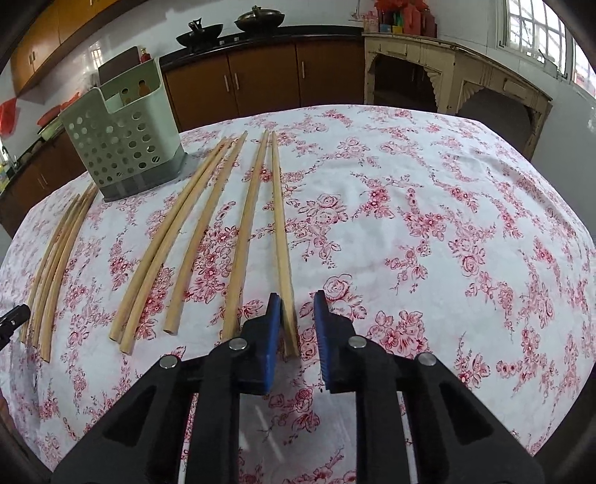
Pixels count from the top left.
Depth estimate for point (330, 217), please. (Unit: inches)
7 inches
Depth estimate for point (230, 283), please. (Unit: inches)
6 inches
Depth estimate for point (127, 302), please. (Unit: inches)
5 inches
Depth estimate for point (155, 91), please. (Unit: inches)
6 inches
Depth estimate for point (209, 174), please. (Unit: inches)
9 inches
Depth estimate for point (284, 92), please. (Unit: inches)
46 inches
